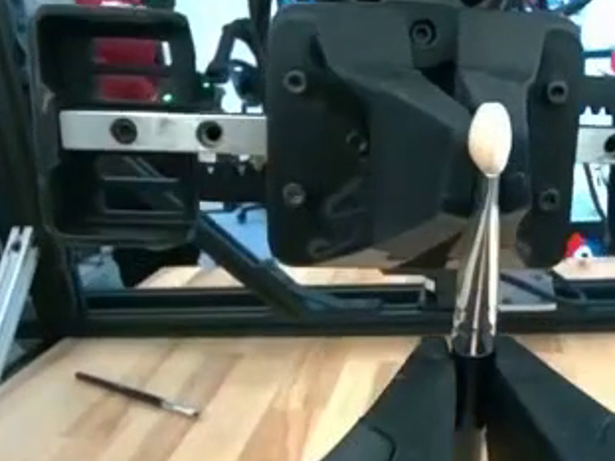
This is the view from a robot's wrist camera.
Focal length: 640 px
farther item, pixel x=236, y=283 vs pixel x=87, y=97: pixel x=236, y=283
lens-to-pixel x=234, y=202 distance: 17.1 centimeters
viewer distance to pixel x=44, y=46: 16.1 centimeters
